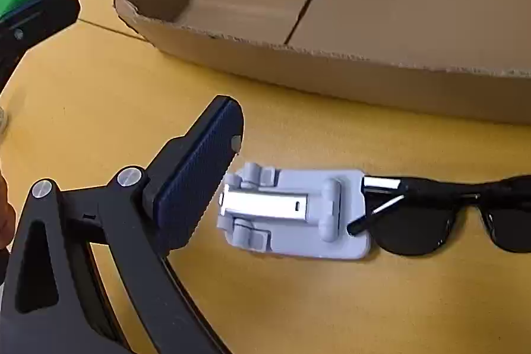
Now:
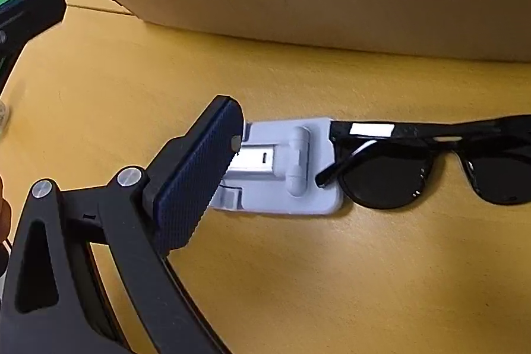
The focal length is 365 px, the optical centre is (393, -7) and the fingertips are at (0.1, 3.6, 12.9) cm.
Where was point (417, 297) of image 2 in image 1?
[433, 330]
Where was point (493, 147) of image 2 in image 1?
[511, 201]
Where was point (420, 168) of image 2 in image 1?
[446, 220]
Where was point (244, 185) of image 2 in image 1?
[274, 228]
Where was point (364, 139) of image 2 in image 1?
[393, 194]
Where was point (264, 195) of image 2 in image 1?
[295, 240]
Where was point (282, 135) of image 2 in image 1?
[314, 185]
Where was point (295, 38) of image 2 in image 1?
[324, 90]
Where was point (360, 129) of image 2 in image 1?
[388, 183]
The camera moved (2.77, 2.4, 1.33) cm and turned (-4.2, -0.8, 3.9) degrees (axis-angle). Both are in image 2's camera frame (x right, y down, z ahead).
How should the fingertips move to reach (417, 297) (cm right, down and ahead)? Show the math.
Match in image 1: (433, 330)
Lens distortion: too large to triangulate
Depth by eye: about 14.4 cm
Right of the camera: about 1.3 cm
Down from the camera: about 16.2 cm
Offset = (right, down, depth) - fingertips = (1.3, 16.2, 14.4) - (0.1, 3.6, 12.9) = (1.2, 12.6, 1.5) cm
Between the fingers? no
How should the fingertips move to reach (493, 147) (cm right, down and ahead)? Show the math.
Match in image 1: (511, 201)
Lens distortion: too large to triangulate
Depth by eye: about 18.5 cm
Right of the camera: about 5.6 cm
Down from the camera: about 8.6 cm
Offset = (right, down, depth) - fingertips = (5.6, 8.6, 18.5) - (0.1, 3.6, 12.9) = (5.5, 5.0, 5.6) cm
Between the fingers? no
